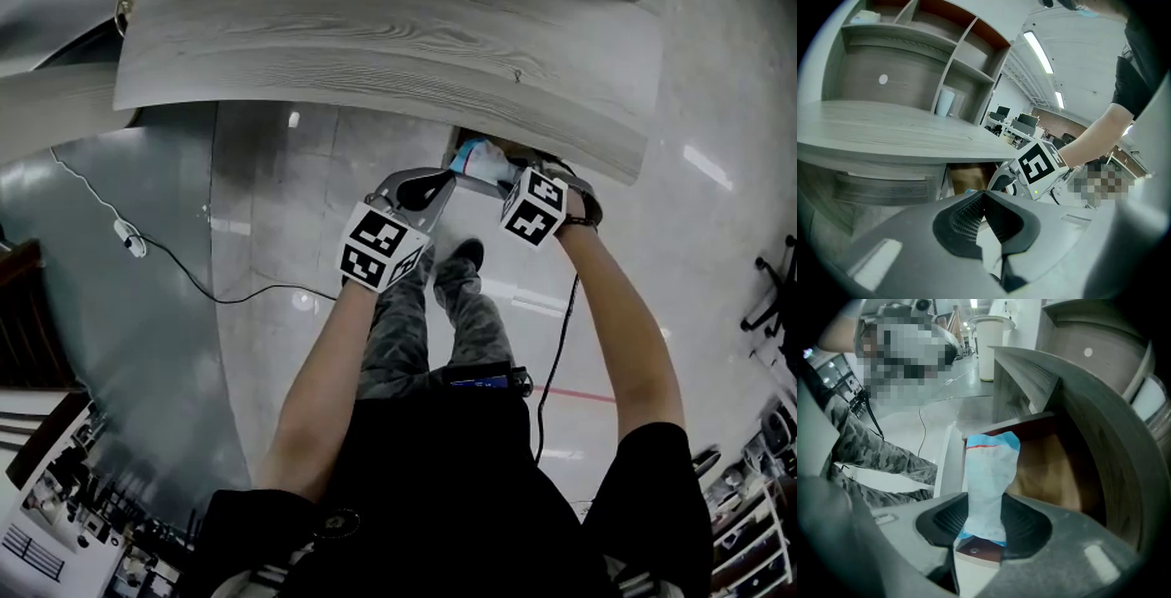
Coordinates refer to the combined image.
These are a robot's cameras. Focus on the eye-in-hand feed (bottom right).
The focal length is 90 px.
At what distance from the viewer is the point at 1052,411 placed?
10.8 cm

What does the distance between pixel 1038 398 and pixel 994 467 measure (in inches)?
5.29

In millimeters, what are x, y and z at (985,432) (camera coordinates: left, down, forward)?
(-1, -28, 146)

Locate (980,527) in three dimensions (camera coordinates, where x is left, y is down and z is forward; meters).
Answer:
(0.006, 0.101, 0.091)

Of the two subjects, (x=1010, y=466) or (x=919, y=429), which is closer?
(x=1010, y=466)

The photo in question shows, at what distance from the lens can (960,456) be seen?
0.504 ft

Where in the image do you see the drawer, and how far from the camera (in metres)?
(1054, 469), 0.118 metres

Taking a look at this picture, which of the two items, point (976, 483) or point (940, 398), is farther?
point (940, 398)

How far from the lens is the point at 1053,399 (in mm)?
93

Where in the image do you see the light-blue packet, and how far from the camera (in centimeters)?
[989, 474], 10.4 centimeters

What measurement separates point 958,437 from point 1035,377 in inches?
6.80

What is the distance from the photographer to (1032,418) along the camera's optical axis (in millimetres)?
119

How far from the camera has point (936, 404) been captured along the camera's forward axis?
0.786 m

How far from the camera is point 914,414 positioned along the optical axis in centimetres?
89.2

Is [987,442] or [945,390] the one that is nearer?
[987,442]

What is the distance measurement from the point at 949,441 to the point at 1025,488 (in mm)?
143

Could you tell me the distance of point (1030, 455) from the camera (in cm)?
14.5

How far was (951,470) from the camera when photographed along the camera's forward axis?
12.8 cm

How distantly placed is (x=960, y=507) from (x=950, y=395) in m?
0.991
